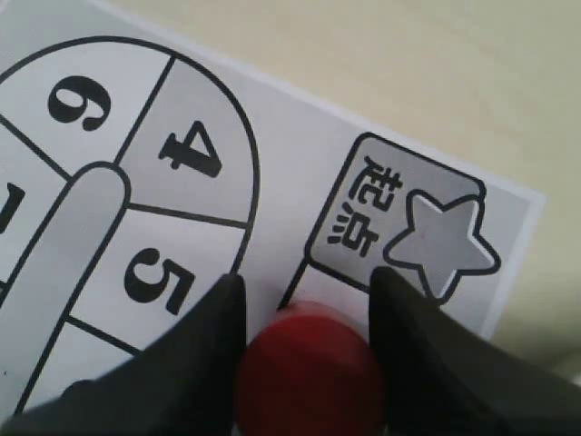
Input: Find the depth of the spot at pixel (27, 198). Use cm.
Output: Approx. 16.2 cm.
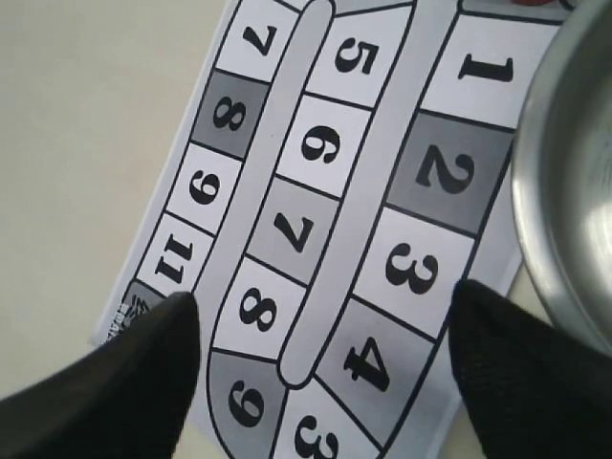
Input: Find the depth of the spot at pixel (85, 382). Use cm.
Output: Approx. 7.4 cm.
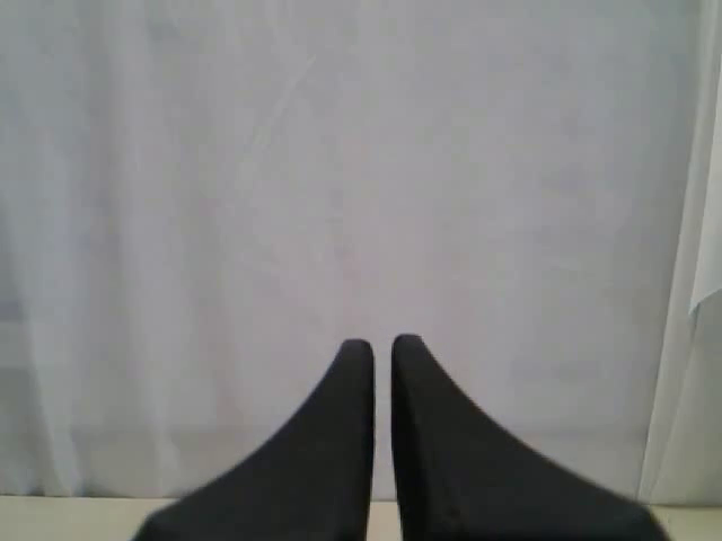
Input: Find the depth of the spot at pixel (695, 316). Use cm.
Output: Approx. 75.0 cm.
